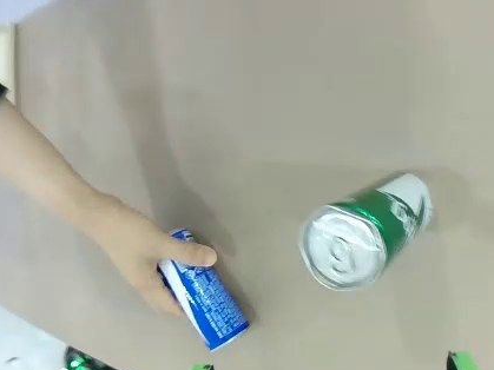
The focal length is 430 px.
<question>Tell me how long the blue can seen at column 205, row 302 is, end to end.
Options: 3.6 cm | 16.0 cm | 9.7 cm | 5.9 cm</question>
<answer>9.7 cm</answer>
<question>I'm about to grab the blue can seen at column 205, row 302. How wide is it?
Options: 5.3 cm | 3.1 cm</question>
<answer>5.3 cm</answer>
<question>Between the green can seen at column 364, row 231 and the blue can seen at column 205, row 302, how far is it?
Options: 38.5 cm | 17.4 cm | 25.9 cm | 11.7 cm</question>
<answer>25.9 cm</answer>
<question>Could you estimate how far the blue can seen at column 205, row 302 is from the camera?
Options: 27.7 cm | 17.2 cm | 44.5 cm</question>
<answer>44.5 cm</answer>
